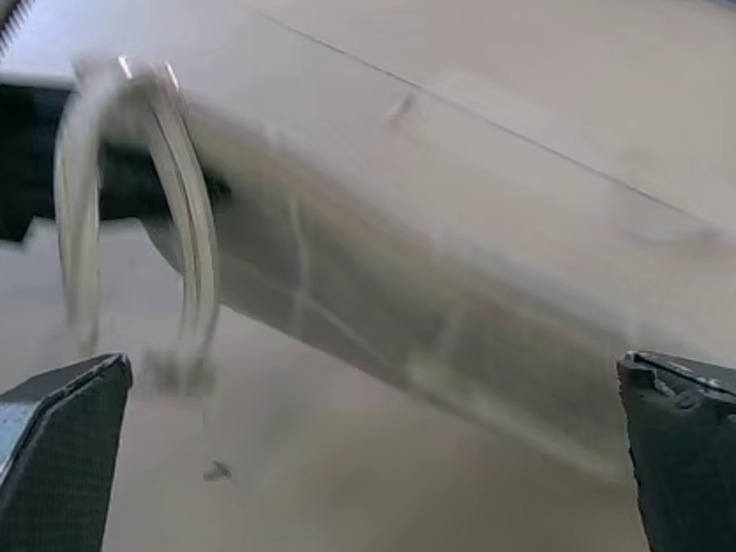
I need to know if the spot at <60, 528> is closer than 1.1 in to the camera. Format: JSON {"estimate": false}
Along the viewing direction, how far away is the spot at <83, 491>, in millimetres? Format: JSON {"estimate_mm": 79}
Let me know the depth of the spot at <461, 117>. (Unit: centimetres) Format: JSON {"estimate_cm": 38.2}
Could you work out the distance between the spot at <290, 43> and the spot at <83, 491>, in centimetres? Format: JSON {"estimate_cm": 39.7}
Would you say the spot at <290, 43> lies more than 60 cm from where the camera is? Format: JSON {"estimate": false}
